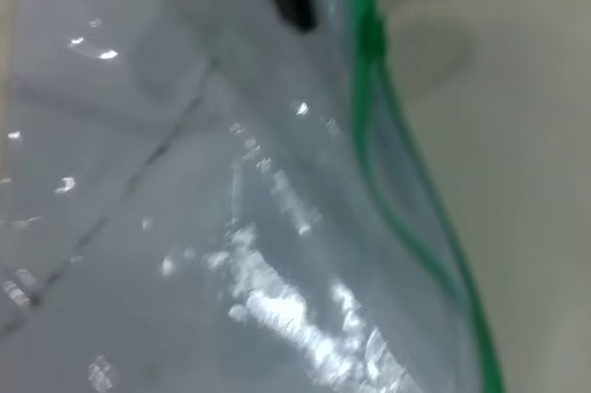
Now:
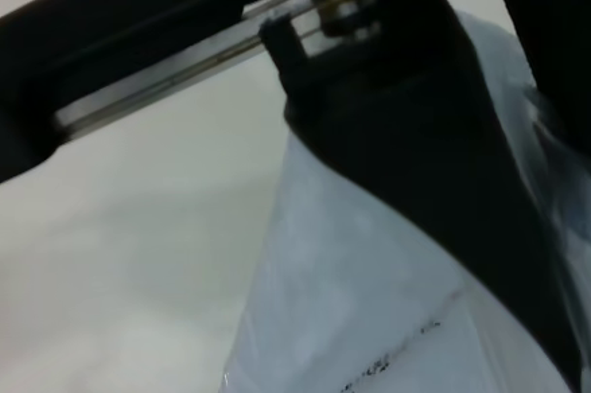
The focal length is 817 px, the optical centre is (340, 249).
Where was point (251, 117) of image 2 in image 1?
out of view
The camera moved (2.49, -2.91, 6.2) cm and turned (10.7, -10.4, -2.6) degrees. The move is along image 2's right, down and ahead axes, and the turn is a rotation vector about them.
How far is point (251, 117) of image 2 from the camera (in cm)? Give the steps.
Match in image 1: out of view, so can't triangulate
Estimated depth ≈ 39.8 cm
